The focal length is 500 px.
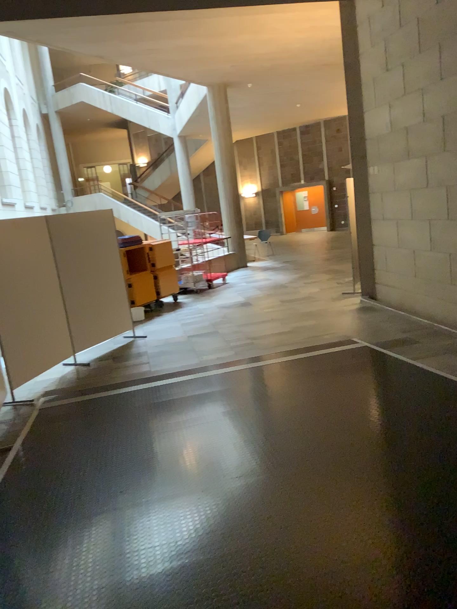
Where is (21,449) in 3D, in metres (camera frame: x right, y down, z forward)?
(-1.68, 1.19, 4.09)

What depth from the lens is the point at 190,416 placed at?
13.5 ft

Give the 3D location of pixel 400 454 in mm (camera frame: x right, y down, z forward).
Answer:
(1010, 899, 2992)

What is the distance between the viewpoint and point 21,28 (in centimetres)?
327

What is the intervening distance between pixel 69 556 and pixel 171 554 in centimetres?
52

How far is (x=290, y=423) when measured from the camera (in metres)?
3.68

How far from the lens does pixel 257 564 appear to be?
2191 mm

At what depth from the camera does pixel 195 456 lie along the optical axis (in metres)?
3.34

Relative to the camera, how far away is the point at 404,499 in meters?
2.54

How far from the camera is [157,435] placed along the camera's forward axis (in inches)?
150

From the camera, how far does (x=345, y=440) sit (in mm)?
3287

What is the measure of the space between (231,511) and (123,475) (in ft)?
2.96

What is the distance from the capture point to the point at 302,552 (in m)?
2.22

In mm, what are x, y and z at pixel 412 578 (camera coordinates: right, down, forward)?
(721, 1089, 1997)

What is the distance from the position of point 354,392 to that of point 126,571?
2.47 m

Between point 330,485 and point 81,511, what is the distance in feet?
4.62
